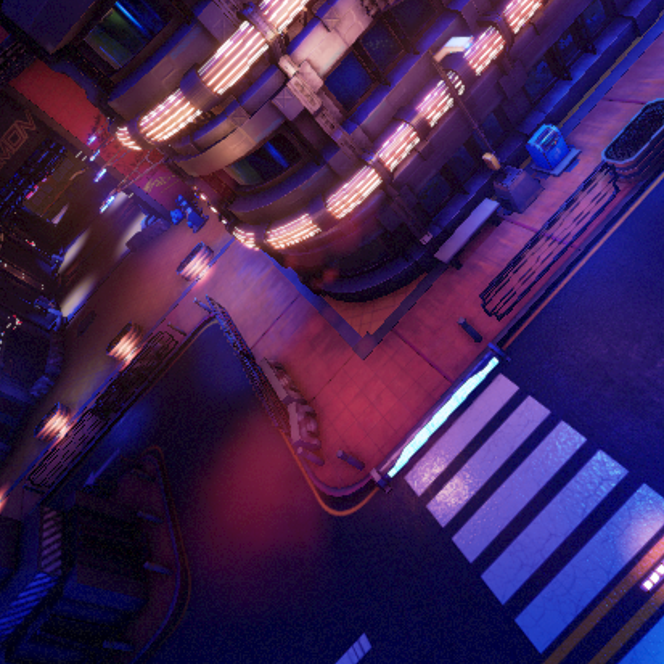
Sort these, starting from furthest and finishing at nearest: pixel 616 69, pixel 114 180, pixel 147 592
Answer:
pixel 114 180, pixel 147 592, pixel 616 69

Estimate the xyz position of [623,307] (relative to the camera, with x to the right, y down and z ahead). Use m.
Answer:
(7.05, -0.63, 12.62)

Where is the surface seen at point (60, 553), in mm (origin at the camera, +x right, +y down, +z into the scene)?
(-8878, 7157, 17154)

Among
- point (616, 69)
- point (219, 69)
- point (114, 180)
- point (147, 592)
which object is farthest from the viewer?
point (114, 180)

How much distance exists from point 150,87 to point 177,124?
114 cm

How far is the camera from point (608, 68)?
54.7 feet

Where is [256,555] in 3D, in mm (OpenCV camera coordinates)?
(-2308, 6684, 16027)

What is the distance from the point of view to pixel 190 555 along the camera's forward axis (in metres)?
17.9

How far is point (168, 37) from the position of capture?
11.7 meters

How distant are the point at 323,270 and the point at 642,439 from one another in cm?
1159

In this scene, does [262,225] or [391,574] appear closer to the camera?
[391,574]

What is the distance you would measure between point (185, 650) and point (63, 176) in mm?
79645

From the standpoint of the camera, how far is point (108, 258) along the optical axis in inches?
1653

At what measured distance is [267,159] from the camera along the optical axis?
14.5 metres

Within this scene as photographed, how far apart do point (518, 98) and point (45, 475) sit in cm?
2866

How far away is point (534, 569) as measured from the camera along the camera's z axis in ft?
36.4

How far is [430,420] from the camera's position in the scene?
14.3 m

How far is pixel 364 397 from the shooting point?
16.2 metres

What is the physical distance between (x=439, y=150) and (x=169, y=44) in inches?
321

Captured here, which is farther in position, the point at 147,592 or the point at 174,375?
the point at 174,375

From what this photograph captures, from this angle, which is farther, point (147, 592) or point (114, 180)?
point (114, 180)

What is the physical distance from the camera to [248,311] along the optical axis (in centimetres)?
2334

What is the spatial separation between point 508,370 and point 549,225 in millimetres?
3948
